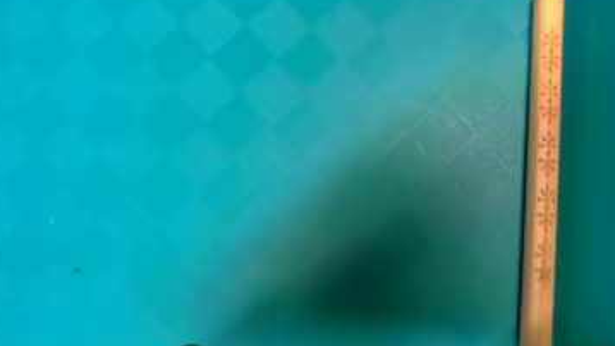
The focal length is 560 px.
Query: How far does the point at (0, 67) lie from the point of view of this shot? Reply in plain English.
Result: 16.3 cm or so.
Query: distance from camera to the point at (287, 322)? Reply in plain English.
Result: Somewhere near 14.0 cm.
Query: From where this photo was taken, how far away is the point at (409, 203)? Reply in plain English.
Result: Its depth is about 13.7 cm.
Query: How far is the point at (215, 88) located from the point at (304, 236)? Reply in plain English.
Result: Around 4.5 cm.
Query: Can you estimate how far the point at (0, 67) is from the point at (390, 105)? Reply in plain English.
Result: I get 10.6 cm.
